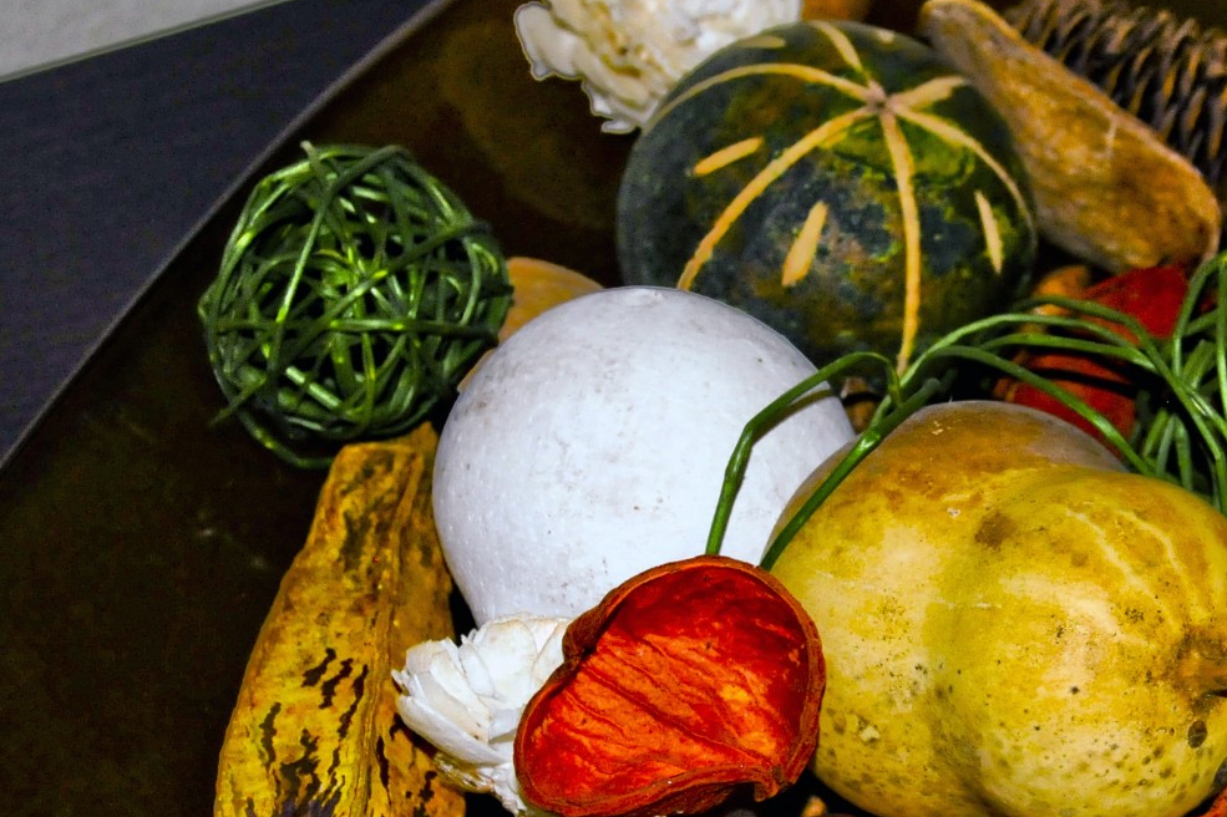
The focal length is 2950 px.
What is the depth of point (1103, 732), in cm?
46.5
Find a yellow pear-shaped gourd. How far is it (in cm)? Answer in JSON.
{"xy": [1029, 632], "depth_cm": 46.5}
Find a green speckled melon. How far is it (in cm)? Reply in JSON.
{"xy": [830, 189], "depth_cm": 54.1}
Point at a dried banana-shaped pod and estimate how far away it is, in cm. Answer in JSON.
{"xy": [338, 737], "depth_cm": 49.5}
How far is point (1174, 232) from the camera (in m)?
0.581
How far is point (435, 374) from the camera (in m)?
0.543
